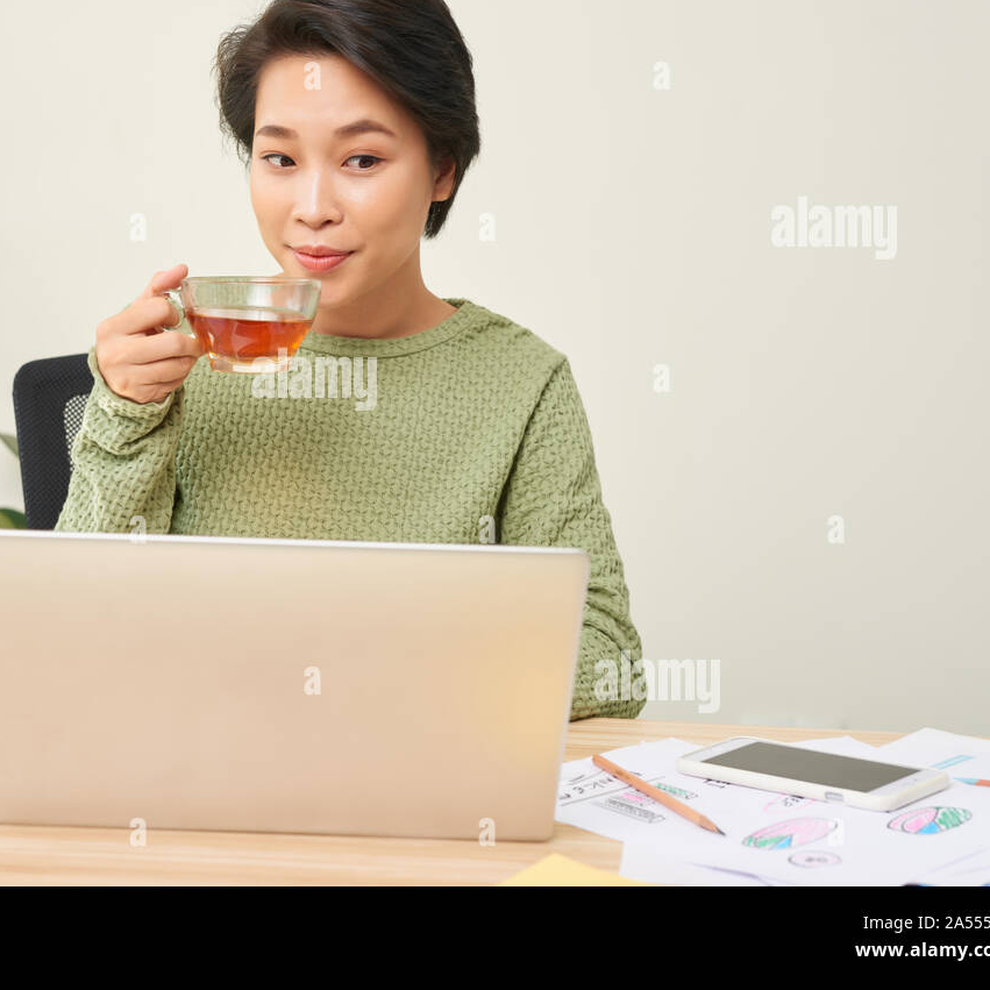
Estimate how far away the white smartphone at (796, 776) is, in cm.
106.2
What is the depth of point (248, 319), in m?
1.18
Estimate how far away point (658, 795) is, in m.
1.00
